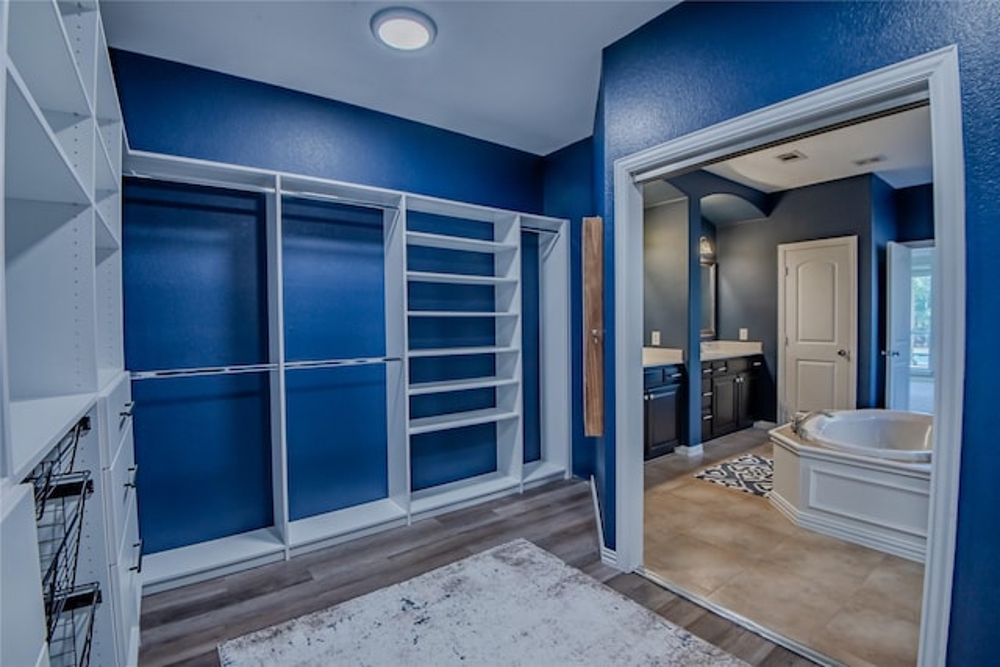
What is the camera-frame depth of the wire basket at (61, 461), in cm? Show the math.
Opposite edges: (88, 415), (37, 520)
True span parallel to the image plane ≈ 32.1 cm
Span in pixels = √((88 - 37)² + (520 - 415)²) = 117 px
Focal length ≈ 470 px
Depth = focal length × true span / span in pixels = 470 × 32.1 / 117 = 128.9 cm
